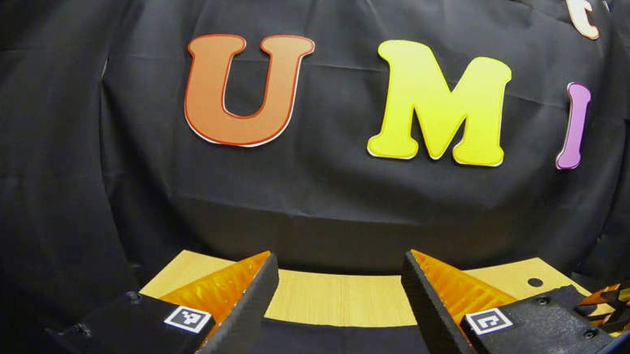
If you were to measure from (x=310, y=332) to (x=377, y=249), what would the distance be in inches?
10.96

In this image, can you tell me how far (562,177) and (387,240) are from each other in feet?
1.859

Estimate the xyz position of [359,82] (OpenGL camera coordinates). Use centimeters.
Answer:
(9.2, 23.0, -51.3)

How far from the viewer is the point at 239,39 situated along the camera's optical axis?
52.3 centimetres

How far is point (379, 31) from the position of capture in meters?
0.490

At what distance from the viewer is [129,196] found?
593 millimetres

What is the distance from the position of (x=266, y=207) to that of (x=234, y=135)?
0.650 ft

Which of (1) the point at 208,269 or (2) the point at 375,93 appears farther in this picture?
(1) the point at 208,269

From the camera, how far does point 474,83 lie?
0.481m

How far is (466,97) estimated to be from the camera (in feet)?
1.608

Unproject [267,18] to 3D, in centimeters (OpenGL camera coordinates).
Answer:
(-13.1, 42.9, -51.2)

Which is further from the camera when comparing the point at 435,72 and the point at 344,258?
the point at 344,258

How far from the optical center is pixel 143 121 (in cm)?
54.3

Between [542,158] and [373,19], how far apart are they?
0.603 meters

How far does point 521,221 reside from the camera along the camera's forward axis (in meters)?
0.537

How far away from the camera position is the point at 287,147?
550 mm

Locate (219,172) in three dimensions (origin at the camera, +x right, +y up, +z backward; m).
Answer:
(-0.224, 0.007, -0.573)

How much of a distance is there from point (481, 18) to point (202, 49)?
740 millimetres

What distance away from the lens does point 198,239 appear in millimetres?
642

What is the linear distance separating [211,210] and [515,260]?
0.877 metres
